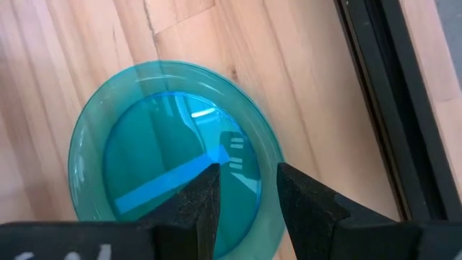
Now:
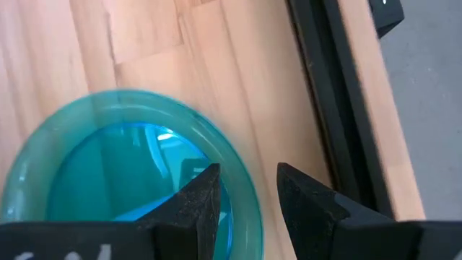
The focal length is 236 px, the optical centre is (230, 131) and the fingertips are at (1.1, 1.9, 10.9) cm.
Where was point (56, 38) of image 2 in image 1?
[99, 17]
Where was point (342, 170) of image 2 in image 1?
[388, 120]
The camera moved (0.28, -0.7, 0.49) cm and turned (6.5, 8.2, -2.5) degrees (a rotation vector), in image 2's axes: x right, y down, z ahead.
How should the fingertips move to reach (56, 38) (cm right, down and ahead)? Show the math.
In image 1: (99, 17)
Lens distortion: small
Corrected for the turn = (99, 17) rotated by (-6.5, -8.2, 2.5) degrees = (64, 33)
Shift in x = 64 - 56 = 8 px, too small to triangulate
Depth by eye ~ 16.3 cm
Right of the camera ~ -12.2 cm
Down from the camera ~ -6.5 cm
From the fingertips = (right, down, depth) - fingertips = (-12.2, -6.5, 16.3) - (1.1, 1.9, 10.9) = (-13.3, -8.4, 5.4) cm
Between the fingers? no
